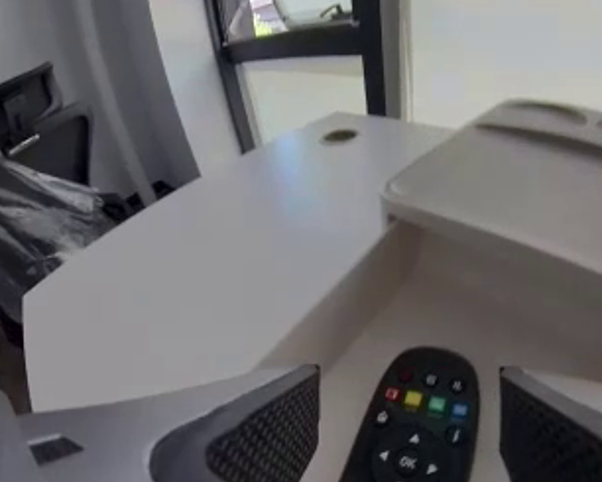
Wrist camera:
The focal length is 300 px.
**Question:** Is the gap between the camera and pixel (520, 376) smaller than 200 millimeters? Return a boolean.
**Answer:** True

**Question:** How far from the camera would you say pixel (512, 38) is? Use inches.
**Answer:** 19.1 inches or so.

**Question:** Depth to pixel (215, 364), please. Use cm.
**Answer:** Its depth is about 21.1 centimeters.

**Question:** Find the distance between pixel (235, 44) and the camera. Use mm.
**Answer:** 1231 millimeters, roughly.

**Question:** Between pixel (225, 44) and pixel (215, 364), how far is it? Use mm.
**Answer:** roughly 1515 millimeters

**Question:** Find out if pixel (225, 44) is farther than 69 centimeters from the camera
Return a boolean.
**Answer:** True

